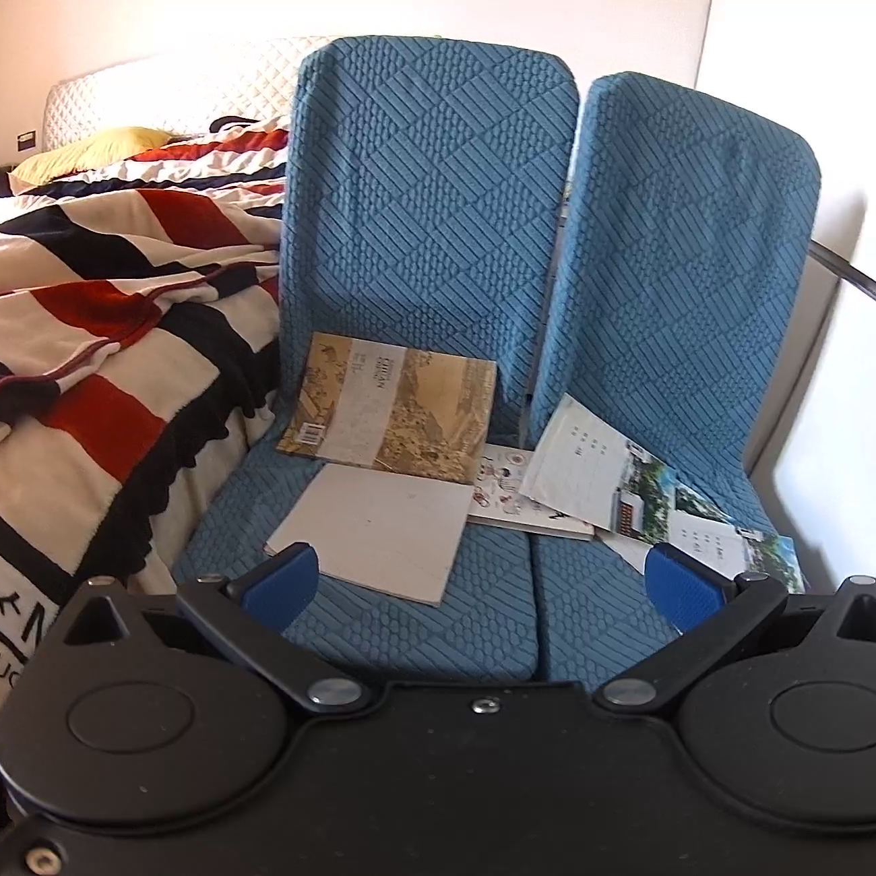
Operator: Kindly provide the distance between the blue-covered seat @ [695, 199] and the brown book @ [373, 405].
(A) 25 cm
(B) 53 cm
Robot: B
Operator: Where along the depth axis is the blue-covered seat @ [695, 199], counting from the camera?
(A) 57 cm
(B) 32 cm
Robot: A
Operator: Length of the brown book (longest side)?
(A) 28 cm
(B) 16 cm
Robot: A
